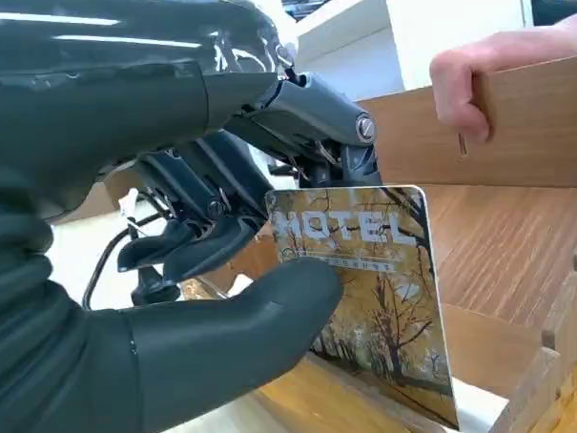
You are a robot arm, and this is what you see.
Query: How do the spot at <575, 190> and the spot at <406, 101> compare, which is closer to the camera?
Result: the spot at <575, 190>
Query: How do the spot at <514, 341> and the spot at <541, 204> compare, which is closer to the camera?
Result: the spot at <514, 341>
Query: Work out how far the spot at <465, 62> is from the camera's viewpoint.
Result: 20.2 centimetres
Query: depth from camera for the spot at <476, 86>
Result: 20.7 centimetres
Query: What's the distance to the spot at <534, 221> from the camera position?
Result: 18.0 centimetres
